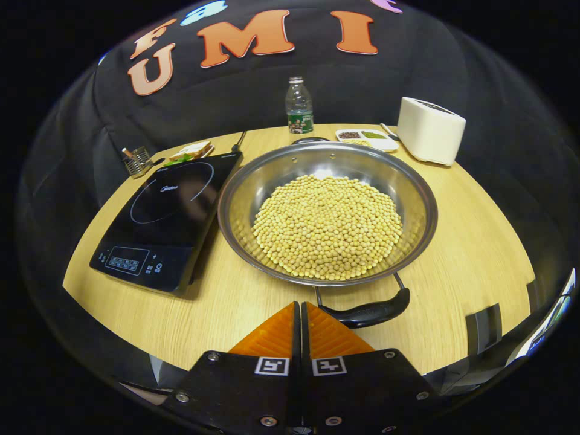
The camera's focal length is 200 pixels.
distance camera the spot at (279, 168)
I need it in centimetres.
29.6 centimetres.

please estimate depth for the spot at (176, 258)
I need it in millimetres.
191 millimetres.

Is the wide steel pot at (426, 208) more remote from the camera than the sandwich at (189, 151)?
No.

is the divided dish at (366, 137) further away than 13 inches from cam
Yes.

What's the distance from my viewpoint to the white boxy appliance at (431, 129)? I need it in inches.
11.5 inches.

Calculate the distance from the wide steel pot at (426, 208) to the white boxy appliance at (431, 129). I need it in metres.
0.272 metres.

